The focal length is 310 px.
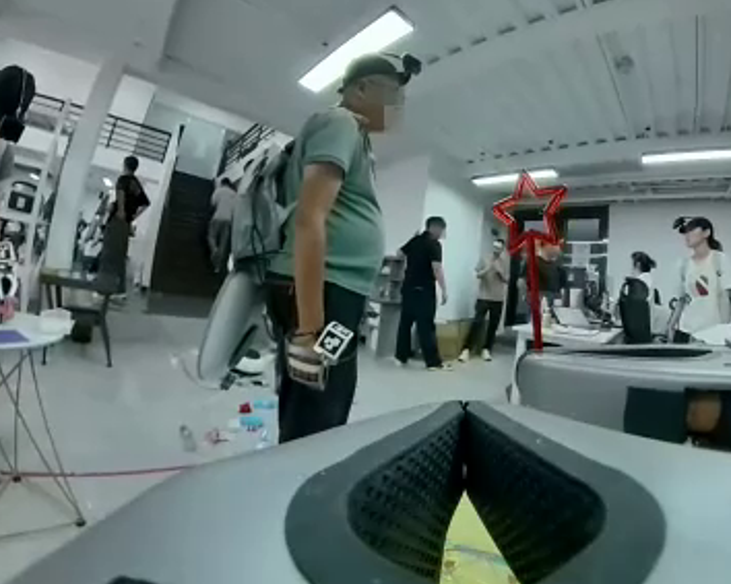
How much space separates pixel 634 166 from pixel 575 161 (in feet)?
3.322

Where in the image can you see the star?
[529,217]

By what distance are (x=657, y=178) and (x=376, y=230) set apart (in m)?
4.480

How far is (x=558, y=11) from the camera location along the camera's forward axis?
137.1 centimetres

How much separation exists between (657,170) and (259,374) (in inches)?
216.02

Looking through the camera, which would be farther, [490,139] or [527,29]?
[490,139]

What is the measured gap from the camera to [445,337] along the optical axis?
4142 mm

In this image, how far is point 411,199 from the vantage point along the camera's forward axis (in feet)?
14.119

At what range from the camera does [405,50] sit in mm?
2287

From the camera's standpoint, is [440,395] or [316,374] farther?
[440,395]

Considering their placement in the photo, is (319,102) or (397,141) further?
(397,141)

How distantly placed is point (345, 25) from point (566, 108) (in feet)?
7.710

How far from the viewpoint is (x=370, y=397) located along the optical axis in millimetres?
2809

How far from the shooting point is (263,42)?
8.148 feet

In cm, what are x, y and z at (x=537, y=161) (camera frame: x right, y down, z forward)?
(230.2, -179.4, 358.2)

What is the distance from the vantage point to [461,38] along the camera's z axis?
6.431ft

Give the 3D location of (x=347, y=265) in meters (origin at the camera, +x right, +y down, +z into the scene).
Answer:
(-0.056, -0.083, 0.999)

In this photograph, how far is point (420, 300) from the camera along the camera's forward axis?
3.735 meters
